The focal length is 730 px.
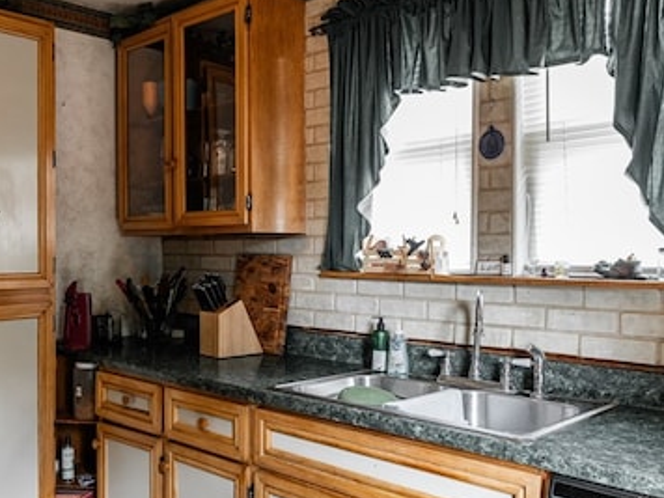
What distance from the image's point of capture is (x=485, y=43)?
246cm

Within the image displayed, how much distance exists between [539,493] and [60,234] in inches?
101

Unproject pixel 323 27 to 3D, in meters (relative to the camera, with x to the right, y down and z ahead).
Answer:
(-0.04, -0.90, 2.96)

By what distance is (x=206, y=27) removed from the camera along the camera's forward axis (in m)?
3.05

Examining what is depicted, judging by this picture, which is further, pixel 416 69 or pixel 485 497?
pixel 416 69

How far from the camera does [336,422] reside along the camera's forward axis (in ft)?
6.83

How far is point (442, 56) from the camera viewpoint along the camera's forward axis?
259 centimetres

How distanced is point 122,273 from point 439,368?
5.98ft

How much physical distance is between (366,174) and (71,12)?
175 cm

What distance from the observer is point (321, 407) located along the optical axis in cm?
210

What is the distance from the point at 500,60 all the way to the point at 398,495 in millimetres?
1401

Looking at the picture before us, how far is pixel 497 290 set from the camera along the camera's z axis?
8.08 ft

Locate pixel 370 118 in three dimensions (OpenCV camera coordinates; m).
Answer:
(0.14, -0.49, 2.78)

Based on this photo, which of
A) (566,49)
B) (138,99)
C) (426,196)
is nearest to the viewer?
(566,49)

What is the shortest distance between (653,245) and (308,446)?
46.6 inches

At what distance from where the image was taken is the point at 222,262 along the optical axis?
3.44m

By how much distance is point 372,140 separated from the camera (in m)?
2.78

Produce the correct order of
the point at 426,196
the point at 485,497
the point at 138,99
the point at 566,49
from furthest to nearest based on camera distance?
1. the point at 138,99
2. the point at 426,196
3. the point at 566,49
4. the point at 485,497

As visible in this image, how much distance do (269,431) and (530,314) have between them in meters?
0.92

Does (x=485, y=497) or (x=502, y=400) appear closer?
(x=485, y=497)

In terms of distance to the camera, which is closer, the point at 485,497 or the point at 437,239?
the point at 485,497

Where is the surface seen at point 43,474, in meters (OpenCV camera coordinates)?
(-1.20, 0.94, 2.94)

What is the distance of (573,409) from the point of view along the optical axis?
7.00 ft
